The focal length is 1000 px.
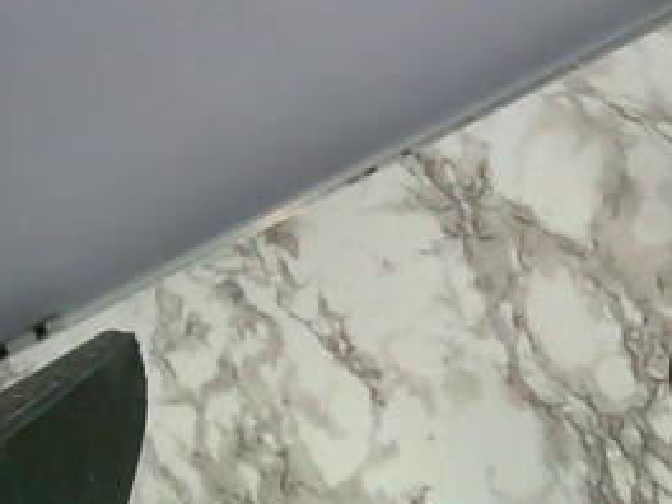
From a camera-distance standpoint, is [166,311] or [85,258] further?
[85,258]

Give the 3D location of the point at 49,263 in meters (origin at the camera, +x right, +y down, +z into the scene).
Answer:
(-0.205, 0.008, 0.750)

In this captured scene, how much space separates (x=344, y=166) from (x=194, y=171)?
127 mm

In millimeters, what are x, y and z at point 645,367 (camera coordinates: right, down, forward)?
(187, 70, 591)

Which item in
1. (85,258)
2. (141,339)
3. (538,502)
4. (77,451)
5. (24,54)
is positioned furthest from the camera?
(85,258)

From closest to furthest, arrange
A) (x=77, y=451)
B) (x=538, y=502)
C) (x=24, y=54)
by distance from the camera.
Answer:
(x=77, y=451), (x=538, y=502), (x=24, y=54)

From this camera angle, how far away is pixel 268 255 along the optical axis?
72.3 cm

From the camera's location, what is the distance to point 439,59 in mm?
786

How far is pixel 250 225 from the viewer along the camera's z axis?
2.483 feet

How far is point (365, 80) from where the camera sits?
767 mm

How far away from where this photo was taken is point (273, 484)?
1.981 ft

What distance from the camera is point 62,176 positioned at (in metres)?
0.71

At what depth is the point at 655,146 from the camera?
703 millimetres

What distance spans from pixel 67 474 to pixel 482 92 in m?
0.74

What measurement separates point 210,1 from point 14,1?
0.402ft

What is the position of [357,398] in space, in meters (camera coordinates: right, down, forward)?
(0.015, 0.091, 0.628)

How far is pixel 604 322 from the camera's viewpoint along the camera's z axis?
61.9 cm

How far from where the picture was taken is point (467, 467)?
1.901 feet

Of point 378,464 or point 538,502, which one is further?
point 378,464

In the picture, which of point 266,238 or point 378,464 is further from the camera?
point 266,238

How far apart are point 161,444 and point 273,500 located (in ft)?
0.29

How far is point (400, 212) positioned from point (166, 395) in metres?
0.20

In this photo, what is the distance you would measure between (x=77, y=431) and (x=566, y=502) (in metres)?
0.47
